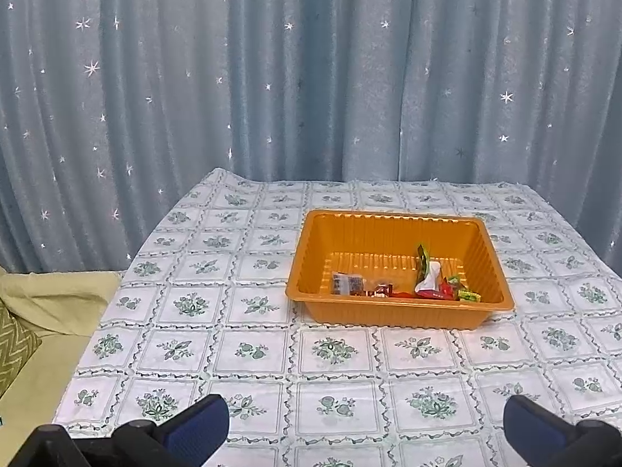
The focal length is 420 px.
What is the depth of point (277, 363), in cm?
48.0
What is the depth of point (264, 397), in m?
0.438
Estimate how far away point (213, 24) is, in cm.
71.5
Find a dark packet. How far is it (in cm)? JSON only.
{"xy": [347, 282], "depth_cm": 56.9}
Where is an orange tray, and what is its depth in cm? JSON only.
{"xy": [316, 256], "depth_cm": 60.2}
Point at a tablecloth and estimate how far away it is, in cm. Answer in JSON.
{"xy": [356, 385], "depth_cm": 45.9}
